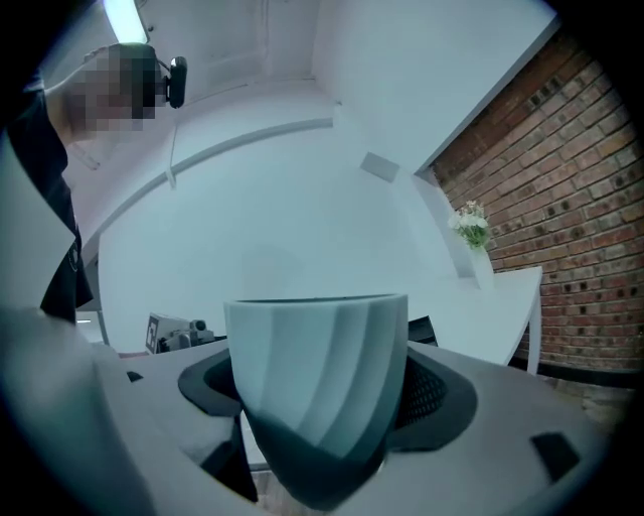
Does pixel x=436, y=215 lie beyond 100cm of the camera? no
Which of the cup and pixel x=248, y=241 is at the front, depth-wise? cup
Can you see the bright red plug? no
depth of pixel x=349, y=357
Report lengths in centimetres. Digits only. 5.5
